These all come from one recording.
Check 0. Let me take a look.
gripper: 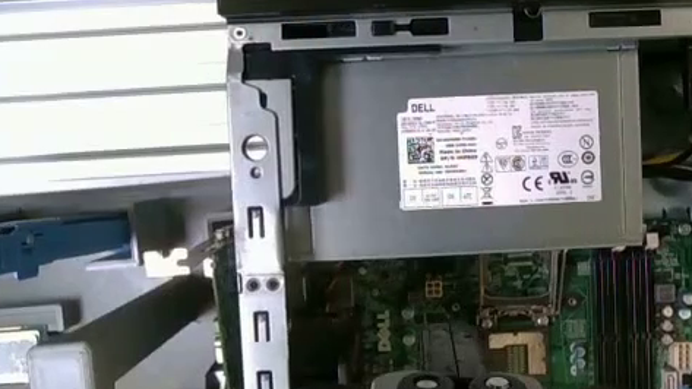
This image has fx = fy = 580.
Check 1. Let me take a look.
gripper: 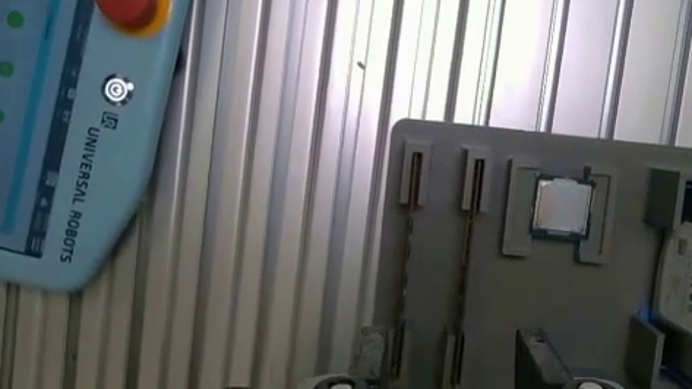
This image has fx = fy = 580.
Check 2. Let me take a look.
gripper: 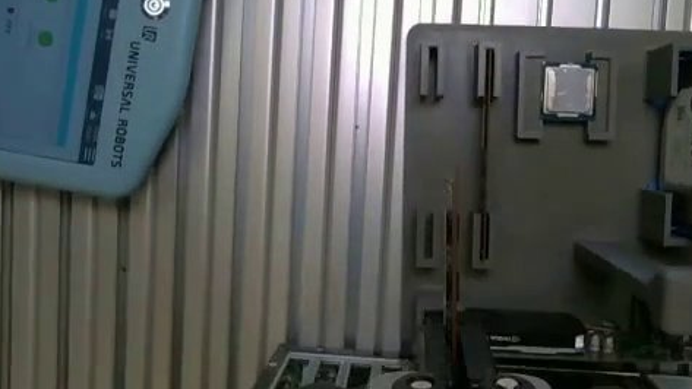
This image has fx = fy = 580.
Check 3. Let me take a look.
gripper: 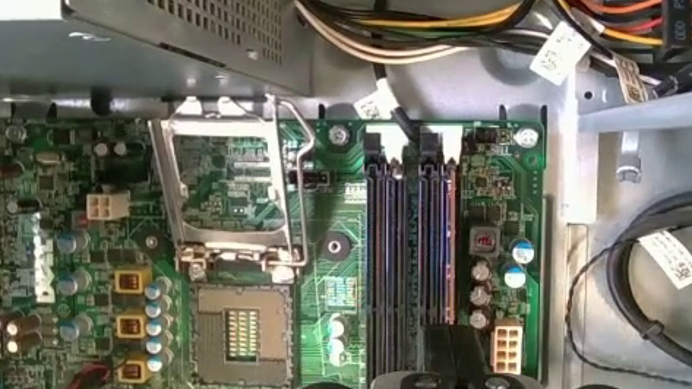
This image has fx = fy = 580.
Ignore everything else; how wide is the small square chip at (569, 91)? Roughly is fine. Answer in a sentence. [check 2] It's about 3 centimetres across.
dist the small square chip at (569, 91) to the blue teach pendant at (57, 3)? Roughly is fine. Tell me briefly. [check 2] ~33 centimetres
